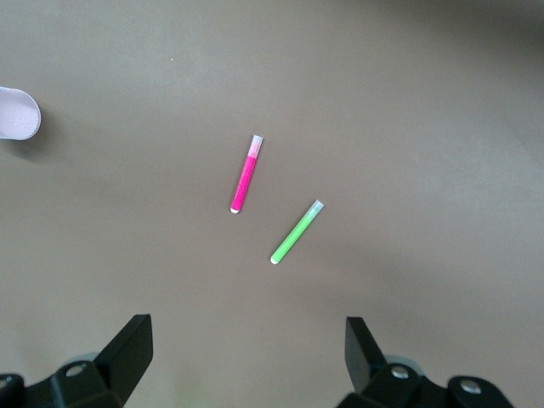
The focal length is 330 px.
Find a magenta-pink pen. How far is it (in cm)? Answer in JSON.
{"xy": [244, 180], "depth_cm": 54.5}
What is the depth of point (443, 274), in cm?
56.8
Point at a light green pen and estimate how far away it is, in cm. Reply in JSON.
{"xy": [316, 207], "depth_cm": 54.7}
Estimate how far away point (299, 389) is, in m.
0.618
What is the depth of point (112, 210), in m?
0.568
